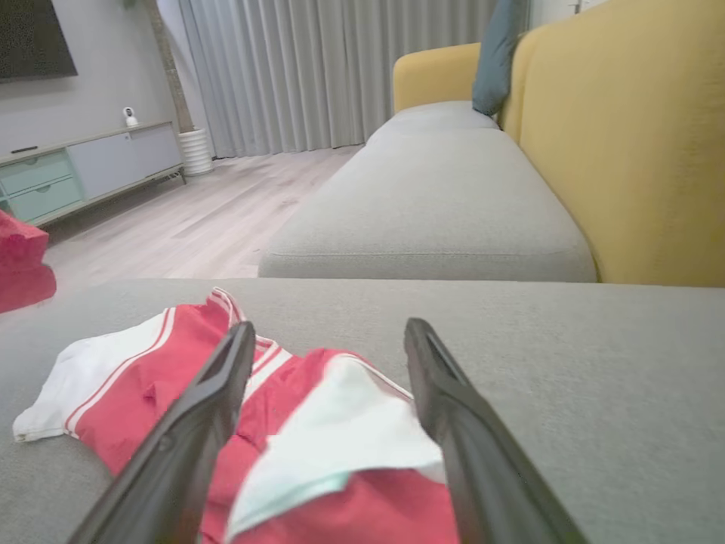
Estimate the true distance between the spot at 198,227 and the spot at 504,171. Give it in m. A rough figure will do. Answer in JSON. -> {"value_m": 1.6}
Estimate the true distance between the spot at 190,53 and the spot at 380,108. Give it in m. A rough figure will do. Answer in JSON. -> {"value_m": 1.9}
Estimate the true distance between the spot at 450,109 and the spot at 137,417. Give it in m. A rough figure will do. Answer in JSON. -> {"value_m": 2.2}
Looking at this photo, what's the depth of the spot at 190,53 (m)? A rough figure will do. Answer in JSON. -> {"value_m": 3.6}
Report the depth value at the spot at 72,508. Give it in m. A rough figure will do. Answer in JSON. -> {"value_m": 0.2}
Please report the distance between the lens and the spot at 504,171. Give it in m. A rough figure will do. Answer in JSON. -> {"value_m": 0.9}
